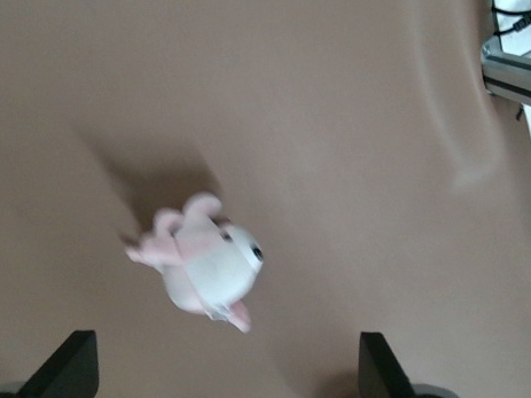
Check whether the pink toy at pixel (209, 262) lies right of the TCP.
no
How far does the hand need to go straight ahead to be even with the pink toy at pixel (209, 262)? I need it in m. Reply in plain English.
The fingertips would draw even with the pink toy at pixel (209, 262) after a forward move of 0.300 m.
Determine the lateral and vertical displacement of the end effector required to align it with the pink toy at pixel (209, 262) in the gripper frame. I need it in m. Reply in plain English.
The alignment correction needed for the pink toy at pixel (209, 262) in the gripper frame is 0.040 m to the left and 0.038 m down.
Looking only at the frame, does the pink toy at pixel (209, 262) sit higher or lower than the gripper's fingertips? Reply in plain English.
In the frame, the pink toy at pixel (209, 262) appears higher than the gripper's fingertips.
